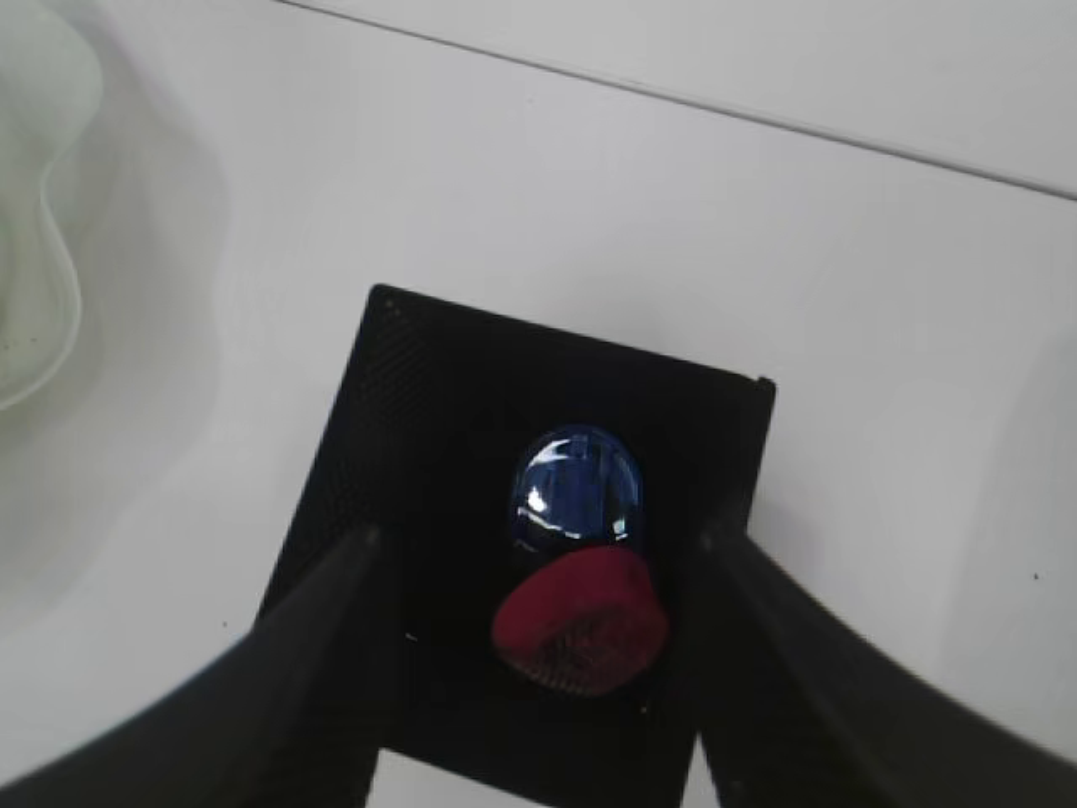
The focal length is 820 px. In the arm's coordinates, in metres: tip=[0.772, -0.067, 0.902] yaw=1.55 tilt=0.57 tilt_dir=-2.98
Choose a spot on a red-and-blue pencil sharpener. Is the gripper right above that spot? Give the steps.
Red-and-blue pencil sharpener: pixel (576, 584)
Going straight down, the gripper lands at: (536, 543)
Error right in the image ≈ 0.006 m
Error up in the image ≈ -0.006 m
Image right, in the arm's axes = (cos(yaw), sin(yaw)) = (cos(1.55), sin(1.55)) = (0.021, 1.000)
Image up, in the arm's axes = (-sin(yaw), cos(yaw)) = (-1.000, 0.021)
Move = error right × image right + error up × image up = 0.006 × (0.021, 1.000) + (-0.006) × (-1.000, 0.021) = (0.006, 0.006) m
Target = tip + move = (0.772, -0.067) + (0.006, 0.006) = (0.778, -0.061) m
Length of the move = √(0.006² + 0.006²) = 0.008 m
Lined up (within 0.02 m)? 0.008 < 0.02, so yes
